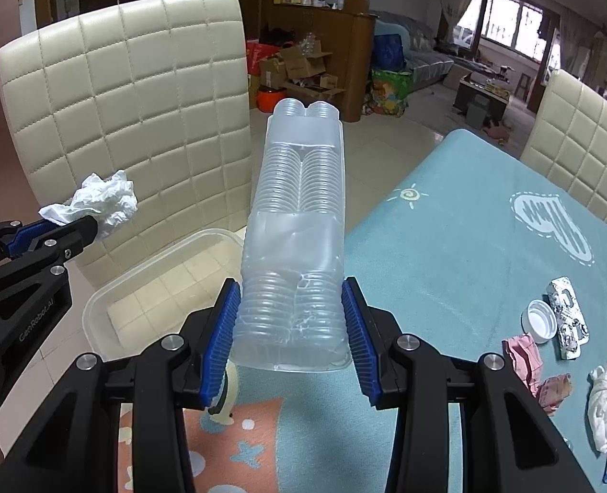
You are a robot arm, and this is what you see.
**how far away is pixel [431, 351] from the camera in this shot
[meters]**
0.074 m

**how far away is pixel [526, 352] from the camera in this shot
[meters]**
0.167 m

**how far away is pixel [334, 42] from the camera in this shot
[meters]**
1.783 m

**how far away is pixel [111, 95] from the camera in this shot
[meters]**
0.306 m

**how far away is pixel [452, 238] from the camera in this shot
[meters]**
0.267 m

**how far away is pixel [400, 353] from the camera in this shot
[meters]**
0.074 m

